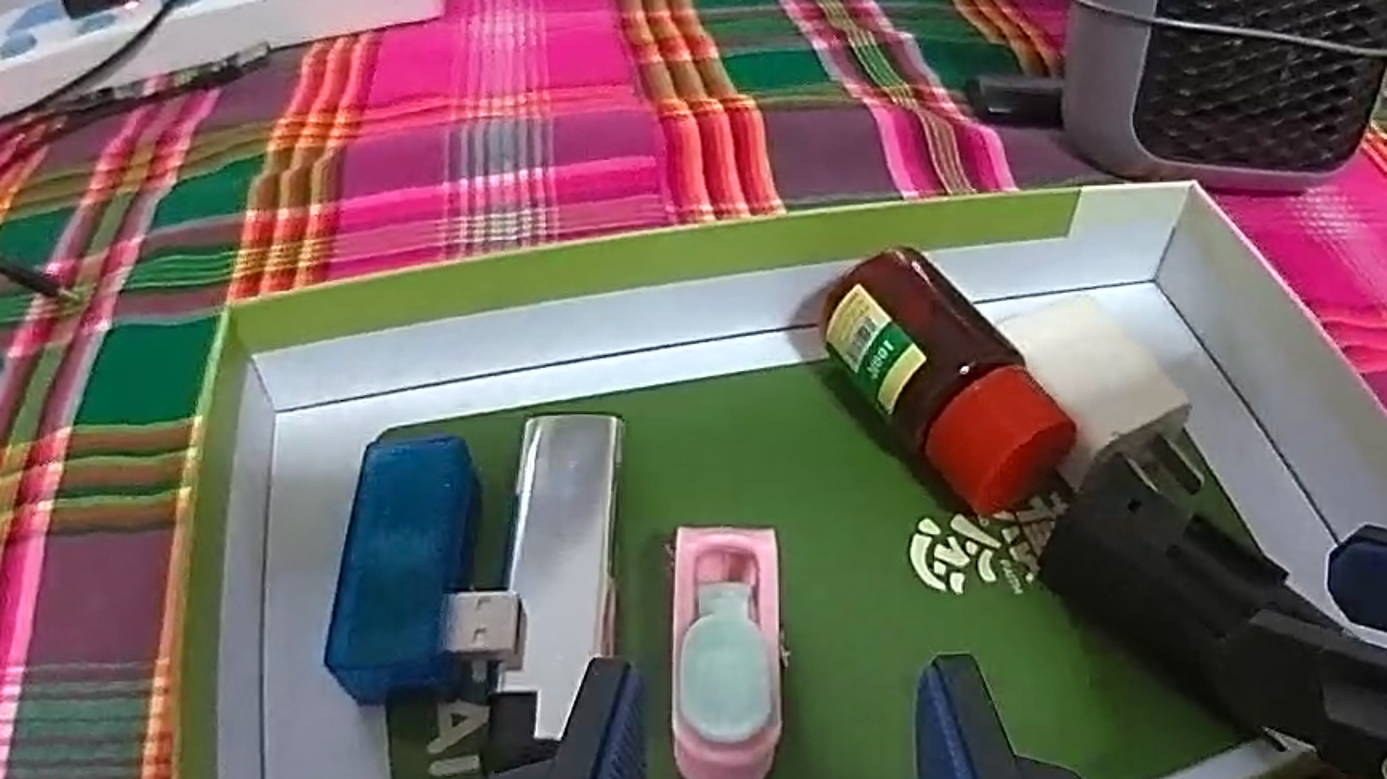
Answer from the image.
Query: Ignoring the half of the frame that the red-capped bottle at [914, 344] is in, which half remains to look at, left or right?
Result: Left.
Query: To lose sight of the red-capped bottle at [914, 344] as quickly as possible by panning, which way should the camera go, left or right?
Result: Left.
